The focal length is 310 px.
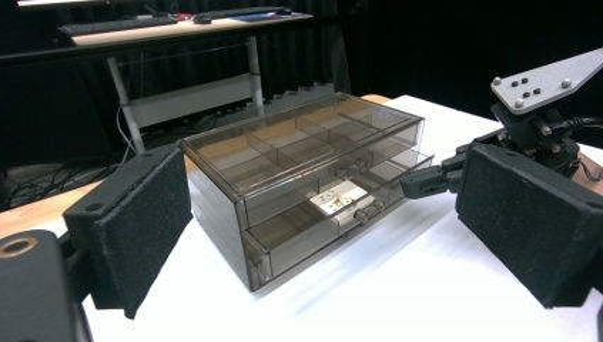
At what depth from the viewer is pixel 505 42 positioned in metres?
1.056

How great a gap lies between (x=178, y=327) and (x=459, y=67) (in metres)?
1.354

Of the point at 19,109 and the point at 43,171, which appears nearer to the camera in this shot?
the point at 19,109

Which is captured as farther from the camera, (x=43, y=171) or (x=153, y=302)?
(x=43, y=171)

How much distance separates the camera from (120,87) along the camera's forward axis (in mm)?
1459

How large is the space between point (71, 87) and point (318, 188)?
64.90 inches

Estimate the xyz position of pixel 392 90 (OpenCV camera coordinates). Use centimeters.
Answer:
(48.4, -42.7, 164.1)

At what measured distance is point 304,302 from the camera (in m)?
0.268

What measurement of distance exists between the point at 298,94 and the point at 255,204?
2.658m

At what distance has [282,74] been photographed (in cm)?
266.8

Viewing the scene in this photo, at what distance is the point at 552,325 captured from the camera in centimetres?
24.0

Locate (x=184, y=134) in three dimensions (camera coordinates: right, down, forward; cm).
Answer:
(-78.6, -24.5, 207.8)

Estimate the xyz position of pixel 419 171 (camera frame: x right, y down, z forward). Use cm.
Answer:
(11.9, 0.1, 31.1)

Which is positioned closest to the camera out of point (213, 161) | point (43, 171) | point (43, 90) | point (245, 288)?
point (245, 288)

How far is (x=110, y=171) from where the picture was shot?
1726 millimetres

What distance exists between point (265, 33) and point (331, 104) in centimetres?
99.5

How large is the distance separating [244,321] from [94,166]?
1.929 meters

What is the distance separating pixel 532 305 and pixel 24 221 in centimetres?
56.4

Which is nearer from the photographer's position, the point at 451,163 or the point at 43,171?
the point at 451,163

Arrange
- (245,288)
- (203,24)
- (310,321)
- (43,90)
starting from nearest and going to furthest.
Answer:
(310,321)
(245,288)
(203,24)
(43,90)

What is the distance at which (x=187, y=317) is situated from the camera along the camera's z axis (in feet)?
0.852

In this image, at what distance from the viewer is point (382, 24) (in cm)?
159.3

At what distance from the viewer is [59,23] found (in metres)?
1.490
